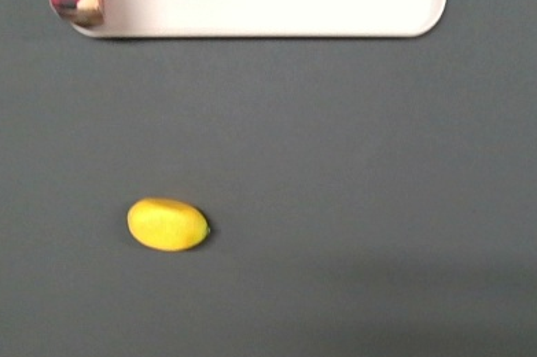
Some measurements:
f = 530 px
Can I get the width of the lemon (centimetres)? Tell me briefly. Somewhere near 5.5 centimetres.
What's the biggest dimension of the lemon (centimetres)? Tell me briefly. Around 8.4 centimetres long.
